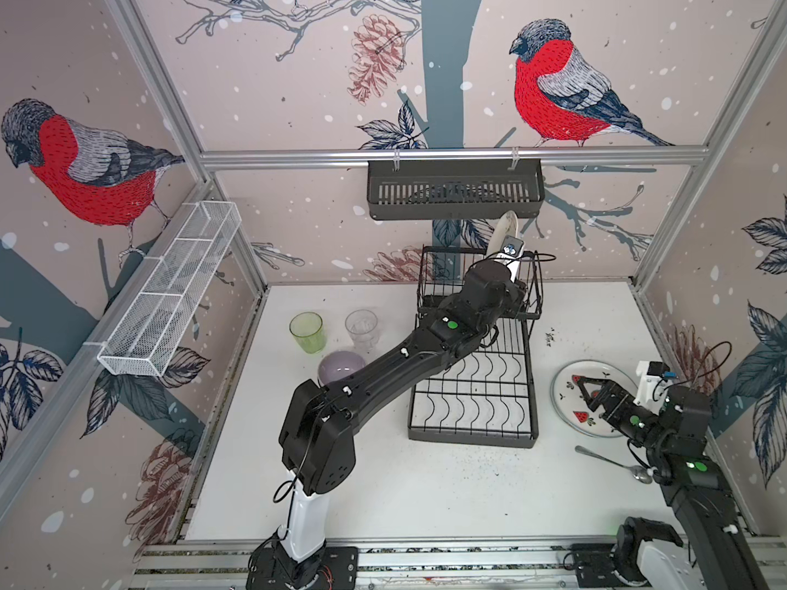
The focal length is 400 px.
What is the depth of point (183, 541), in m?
0.797
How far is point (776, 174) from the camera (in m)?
0.764
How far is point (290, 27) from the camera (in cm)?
77.4
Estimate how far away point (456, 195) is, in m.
1.065
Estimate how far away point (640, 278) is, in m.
1.240
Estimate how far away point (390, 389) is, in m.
0.527
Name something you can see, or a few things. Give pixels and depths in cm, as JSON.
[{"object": "green glass cup", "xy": [307, 327], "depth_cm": 102.7}, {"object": "strawberry pattern plate", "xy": [568, 397], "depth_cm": 96.3}, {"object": "cream plate", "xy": [507, 221], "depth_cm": 87.0}, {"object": "lilac ceramic bowl", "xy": [331, 370], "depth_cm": 94.1}, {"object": "clear glass cup", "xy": [362, 325], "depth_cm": 108.9}, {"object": "black two-tier dish rack", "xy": [488, 397], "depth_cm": 96.1}]
